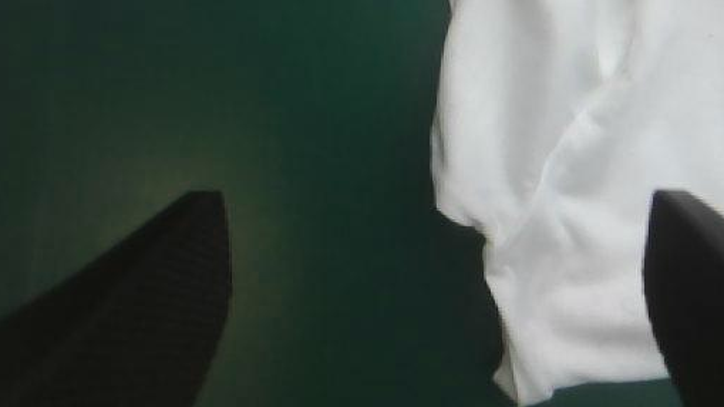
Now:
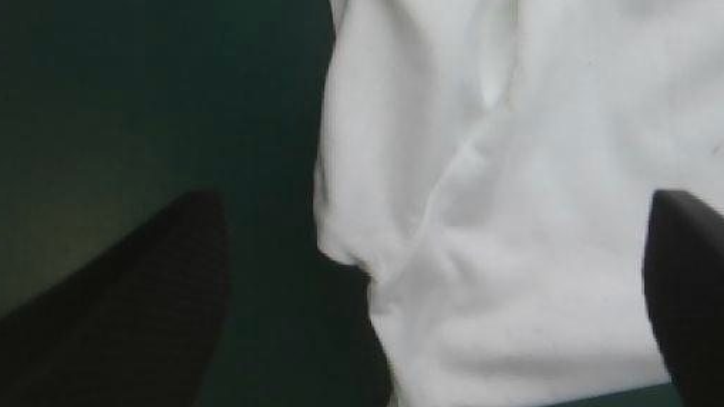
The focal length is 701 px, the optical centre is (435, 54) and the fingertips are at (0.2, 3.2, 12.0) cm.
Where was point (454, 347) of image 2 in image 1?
[567, 314]
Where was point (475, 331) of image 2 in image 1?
[588, 299]
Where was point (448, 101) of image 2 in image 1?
[565, 69]
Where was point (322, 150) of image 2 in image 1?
[439, 114]
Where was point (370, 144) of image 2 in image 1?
[486, 110]
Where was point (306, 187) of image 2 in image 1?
[423, 150]
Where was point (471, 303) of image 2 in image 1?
[584, 271]
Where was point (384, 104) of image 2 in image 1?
[501, 71]
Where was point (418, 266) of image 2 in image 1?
[533, 231]
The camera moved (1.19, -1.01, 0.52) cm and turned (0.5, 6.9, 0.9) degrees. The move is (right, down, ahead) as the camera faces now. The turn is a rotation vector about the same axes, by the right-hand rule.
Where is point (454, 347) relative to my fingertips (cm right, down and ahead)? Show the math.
Match in image 1: (567, 314)
Lens distortion: small
Corrected for the turn = (567, 314) rotated by (-0.5, -6.9, -0.9) degrees = (485, 315)
Disparity in y = 315 - 347 = -32 px
Pixels from centre = 315 - 54 = 261 px
Depth = (focal length × move down - pixels from centre × move ahead) / disparity = (701 × (-1.01) - 261 × 0.52) / (-32) = (-708.01 - 135.72) / (-32) = -843.73 / (-32) = 26.4 cm
Right of the camera = (x - centre x) × depth / focal length = (454 - 435) × 26.4 / 701 = 0.7 cm
Down from the camera = (y - centre y) × depth / focal length = (347 - 54) × 26.4 / 701 = 11.0 cm
Offset = (right, down, depth) - fingertips = (0.7, 11.0, 26.4) - (0.2, 3.2, 12.0) = (0.5, 7.8, 14.4) cm
Would the fingertips close on that exact spot? no
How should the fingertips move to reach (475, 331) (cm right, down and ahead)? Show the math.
Match in image 1: (588, 299)
Lens distortion: small
Corrected for the turn = (588, 299) rotated by (-0.5, -6.9, -0.9) degrees = (506, 299)
Disparity in y = 299 - 331 = -32 px
Pixels from centre = 299 - 54 = 245 px
Depth = (focal length × move down - pixels from centre × move ahead) / disparity = (701 × (-1.01) - 245 × 0.52) / (-32) = (-708.01 - 127.4) / (-32) = -835.41 / (-32) = 26.1 cm
Right of the camera = (x - centre x) × depth / focal length = (475 - 435) × 26.1 / 701 = 1.5 cm
Down from the camera = (y - centre y) × depth / focal length = (331 - 54) × 26.1 / 701 = 10.3 cm
Offset = (right, down, depth) - fingertips = (1.5, 10.3, 26.1) - (0.2, 3.2, 12.0) = (1.3, 7.1, 14.1) cm
Would the fingertips close on that exact spot? no
